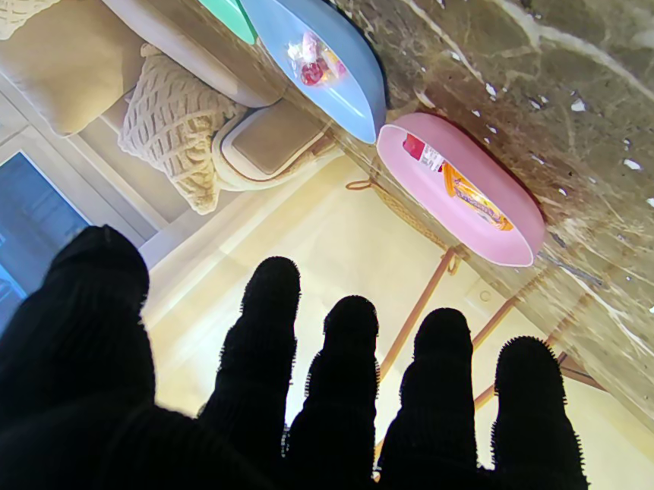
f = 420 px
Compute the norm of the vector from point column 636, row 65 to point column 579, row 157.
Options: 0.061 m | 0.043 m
0.061 m
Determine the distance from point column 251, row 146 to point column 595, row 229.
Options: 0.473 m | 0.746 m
0.473 m
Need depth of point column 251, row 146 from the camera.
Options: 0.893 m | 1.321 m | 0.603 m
0.603 m
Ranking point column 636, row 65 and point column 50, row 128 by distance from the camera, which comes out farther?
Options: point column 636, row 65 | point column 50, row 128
point column 50, row 128
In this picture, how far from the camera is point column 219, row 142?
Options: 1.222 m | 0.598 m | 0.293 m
0.598 m
